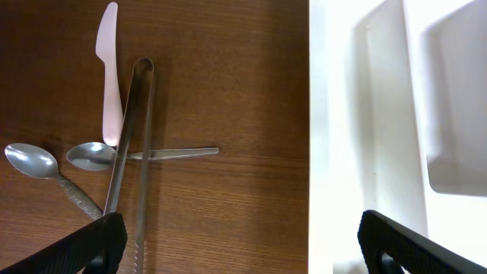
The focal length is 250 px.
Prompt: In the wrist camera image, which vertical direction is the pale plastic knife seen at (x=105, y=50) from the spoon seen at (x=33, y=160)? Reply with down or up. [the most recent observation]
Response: up

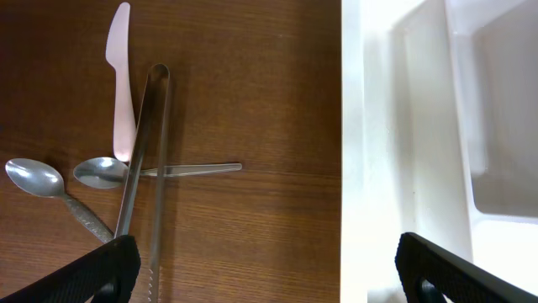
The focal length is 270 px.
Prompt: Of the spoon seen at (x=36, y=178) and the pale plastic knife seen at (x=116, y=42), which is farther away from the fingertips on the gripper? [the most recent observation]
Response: pale plastic knife

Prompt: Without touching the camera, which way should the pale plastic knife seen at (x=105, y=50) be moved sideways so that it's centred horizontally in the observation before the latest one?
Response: right

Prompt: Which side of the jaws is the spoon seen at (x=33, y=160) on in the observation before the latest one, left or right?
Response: left

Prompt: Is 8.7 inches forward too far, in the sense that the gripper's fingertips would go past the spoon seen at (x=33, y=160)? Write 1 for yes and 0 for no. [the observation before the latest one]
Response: 1

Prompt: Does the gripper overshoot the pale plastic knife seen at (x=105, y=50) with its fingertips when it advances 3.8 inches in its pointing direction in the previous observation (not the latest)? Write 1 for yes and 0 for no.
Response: 0

